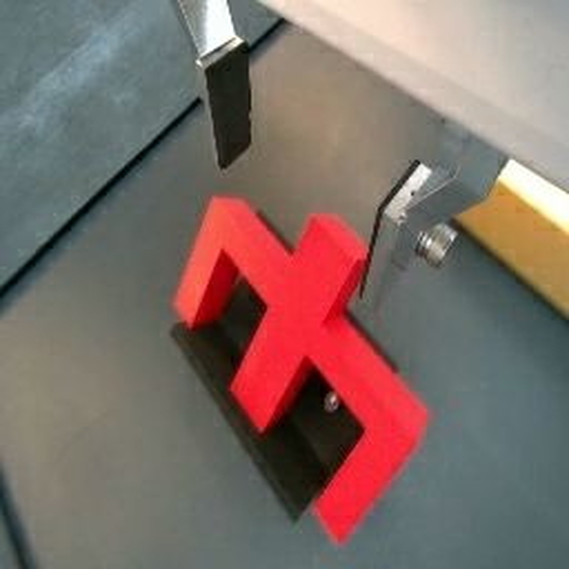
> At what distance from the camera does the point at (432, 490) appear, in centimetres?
Depth: 21.8 centimetres.
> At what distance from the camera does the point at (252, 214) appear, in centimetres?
Depth: 23.2 centimetres.
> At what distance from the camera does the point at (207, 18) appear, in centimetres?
Depth: 13.7 centimetres.
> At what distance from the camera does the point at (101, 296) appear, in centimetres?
Depth: 28.7 centimetres.
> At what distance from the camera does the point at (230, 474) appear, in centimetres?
Depth: 23.4 centimetres.
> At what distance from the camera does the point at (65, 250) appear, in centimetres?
Depth: 30.6 centimetres.
